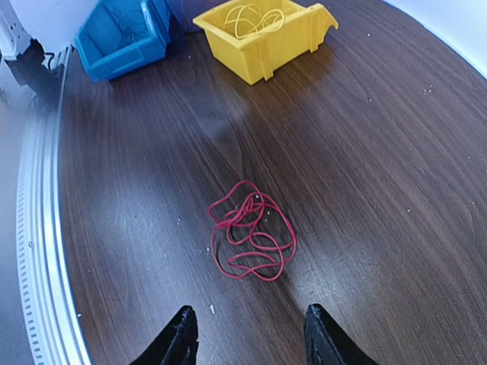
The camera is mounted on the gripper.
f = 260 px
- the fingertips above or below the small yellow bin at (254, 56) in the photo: Below.
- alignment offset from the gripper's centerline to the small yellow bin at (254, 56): Right by 0.3 in / up by 4.3 in.
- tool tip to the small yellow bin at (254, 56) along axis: 10.6 in.
